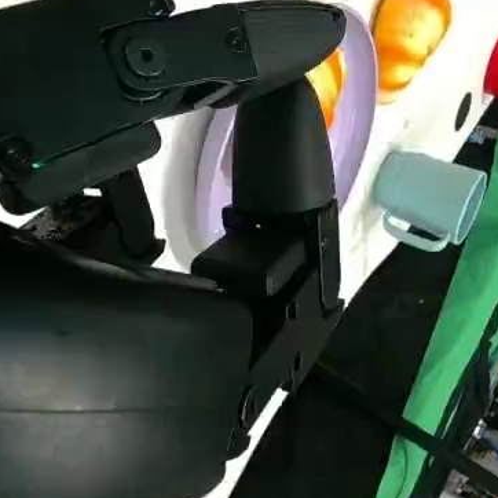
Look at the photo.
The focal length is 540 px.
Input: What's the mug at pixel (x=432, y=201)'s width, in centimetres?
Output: approx. 11.3 centimetres
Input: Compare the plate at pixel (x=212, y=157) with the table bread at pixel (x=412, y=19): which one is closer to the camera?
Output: the plate
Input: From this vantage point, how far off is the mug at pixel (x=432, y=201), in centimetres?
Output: approx. 52.6 centimetres
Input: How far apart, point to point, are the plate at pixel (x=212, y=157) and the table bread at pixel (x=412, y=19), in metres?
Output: approx. 0.224 metres
